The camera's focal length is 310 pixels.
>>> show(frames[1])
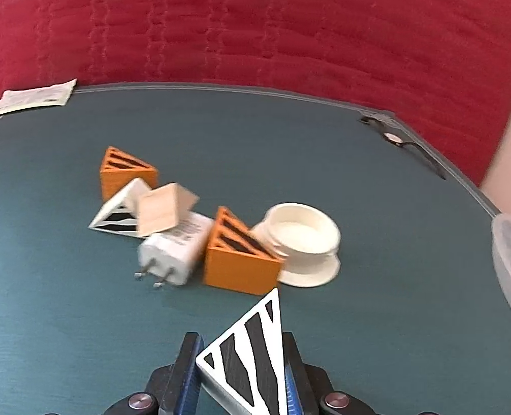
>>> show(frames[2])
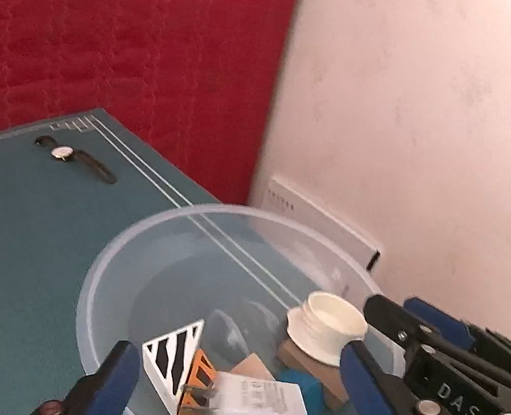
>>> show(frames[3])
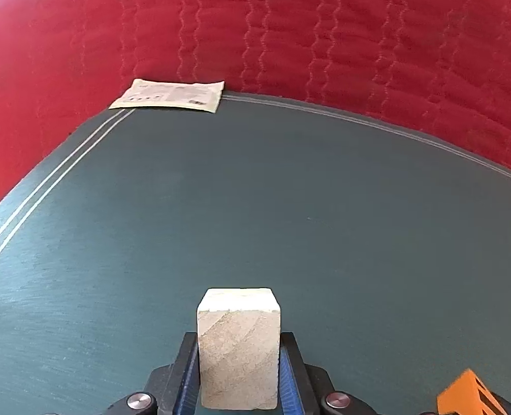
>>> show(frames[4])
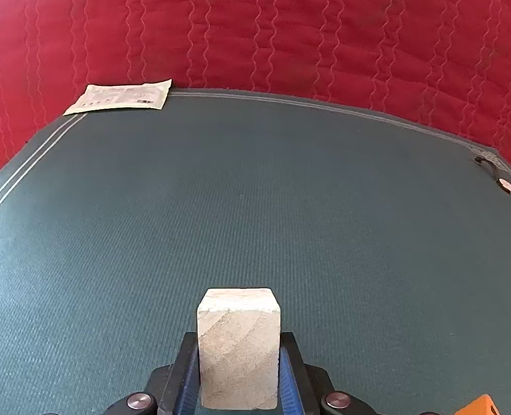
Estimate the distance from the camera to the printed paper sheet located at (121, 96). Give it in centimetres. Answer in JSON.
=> {"estimate_cm": 41.2}
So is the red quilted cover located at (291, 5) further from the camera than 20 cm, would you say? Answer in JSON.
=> {"estimate": true}
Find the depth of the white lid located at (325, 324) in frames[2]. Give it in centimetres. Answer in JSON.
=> {"estimate_cm": 19.4}
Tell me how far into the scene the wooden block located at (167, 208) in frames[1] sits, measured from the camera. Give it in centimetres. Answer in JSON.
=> {"estimate_cm": 17.7}
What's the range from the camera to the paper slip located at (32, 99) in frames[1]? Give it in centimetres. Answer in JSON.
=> {"estimate_cm": 39.0}
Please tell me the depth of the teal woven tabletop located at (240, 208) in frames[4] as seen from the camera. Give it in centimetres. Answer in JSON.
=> {"estimate_cm": 23.9}
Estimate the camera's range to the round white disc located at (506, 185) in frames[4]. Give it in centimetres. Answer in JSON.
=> {"estimate_cm": 36.4}
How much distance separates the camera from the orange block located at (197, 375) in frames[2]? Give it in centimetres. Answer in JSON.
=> {"estimate_cm": 14.8}
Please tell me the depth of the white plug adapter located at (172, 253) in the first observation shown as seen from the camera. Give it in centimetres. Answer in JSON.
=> {"estimate_cm": 16.5}
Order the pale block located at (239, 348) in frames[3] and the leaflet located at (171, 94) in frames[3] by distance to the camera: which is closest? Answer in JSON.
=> {"estimate": "pale block"}
